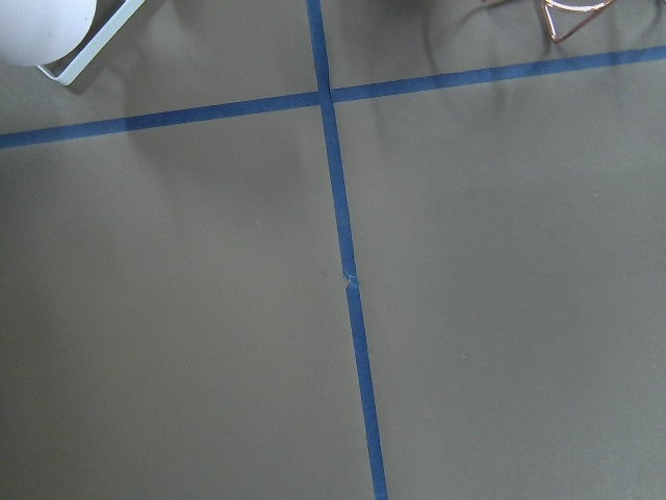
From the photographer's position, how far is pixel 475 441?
36.9 centimetres

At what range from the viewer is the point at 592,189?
360 mm

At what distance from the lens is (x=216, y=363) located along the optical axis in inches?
14.23

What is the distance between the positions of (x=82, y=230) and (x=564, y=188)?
0.36 m

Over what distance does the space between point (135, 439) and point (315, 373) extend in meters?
0.14

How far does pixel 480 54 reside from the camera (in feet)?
1.16

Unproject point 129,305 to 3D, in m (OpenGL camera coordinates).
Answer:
(-0.150, -0.039, -0.357)

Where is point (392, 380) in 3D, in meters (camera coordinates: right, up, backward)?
(0.045, -0.096, -0.365)

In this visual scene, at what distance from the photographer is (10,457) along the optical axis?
0.36 metres

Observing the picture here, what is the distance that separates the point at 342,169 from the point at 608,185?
0.650ft

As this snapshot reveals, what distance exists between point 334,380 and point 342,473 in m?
0.07

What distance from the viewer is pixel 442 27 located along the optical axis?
0.35m

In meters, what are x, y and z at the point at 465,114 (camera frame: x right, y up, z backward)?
(0.097, 0.102, -0.355)

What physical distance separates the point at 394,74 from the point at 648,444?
343mm

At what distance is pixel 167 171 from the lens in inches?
13.87

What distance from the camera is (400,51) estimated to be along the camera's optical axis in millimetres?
351

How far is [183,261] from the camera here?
35.6 centimetres

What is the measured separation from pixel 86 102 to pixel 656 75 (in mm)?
417
